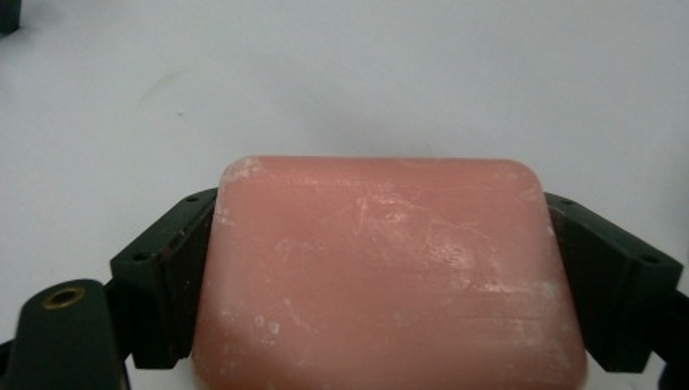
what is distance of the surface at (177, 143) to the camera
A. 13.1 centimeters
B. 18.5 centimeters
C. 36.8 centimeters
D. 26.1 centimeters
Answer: A
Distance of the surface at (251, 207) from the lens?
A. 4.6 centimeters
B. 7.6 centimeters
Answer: B
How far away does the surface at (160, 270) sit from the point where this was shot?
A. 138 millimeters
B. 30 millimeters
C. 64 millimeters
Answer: C
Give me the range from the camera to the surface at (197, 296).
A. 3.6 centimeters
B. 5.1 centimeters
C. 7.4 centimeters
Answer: C
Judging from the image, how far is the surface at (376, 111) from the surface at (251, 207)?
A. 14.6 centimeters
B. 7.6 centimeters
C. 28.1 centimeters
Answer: B
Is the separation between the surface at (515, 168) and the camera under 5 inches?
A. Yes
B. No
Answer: A
